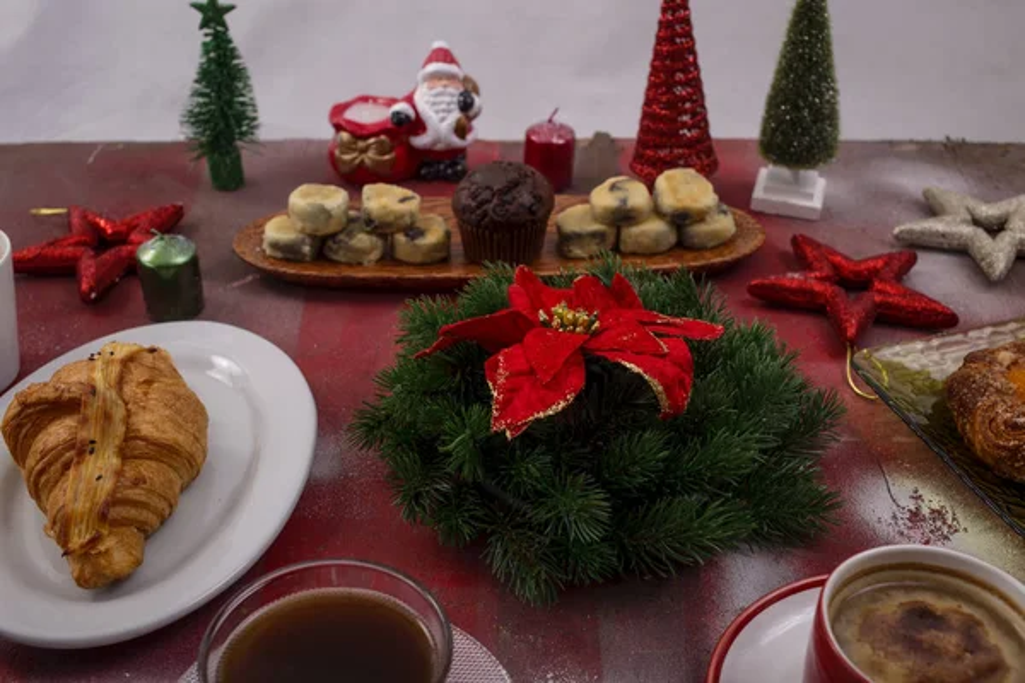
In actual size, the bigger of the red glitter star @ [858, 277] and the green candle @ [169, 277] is the red glitter star.
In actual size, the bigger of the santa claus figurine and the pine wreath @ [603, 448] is the pine wreath.
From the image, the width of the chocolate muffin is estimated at 6.4 centimetres.
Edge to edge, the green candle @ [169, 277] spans 3.6 centimetres.
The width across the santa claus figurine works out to 6.1 centimetres.
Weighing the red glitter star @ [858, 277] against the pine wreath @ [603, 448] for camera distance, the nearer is the pine wreath.
